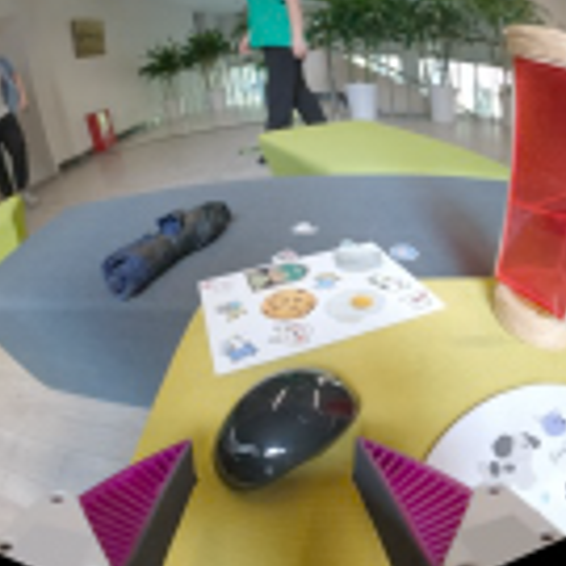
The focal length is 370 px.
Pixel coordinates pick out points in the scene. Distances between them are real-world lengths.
The Euclidean distance from the spot at column 283, row 324 to the spot at column 526, row 324 measures 0.214 meters.
Of the spot at column 283, row 324 and the spot at column 387, row 463, the one with the larger depth is the spot at column 283, row 324.
Along the optical axis, the spot at column 236, row 148 is offset behind the spot at column 329, row 215 by 2.590 meters.
